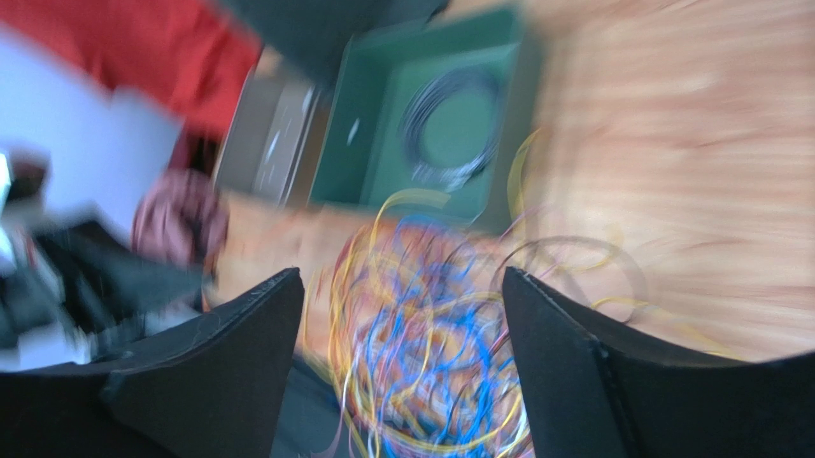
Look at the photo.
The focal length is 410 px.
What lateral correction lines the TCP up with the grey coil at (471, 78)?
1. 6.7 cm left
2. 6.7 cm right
2.
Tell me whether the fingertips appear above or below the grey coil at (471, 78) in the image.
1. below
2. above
1.
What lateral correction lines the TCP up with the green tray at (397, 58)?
0.6 cm left
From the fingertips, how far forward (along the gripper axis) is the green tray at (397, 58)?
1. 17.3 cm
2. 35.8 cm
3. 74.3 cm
2.
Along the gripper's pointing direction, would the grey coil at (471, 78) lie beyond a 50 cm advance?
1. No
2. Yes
1.
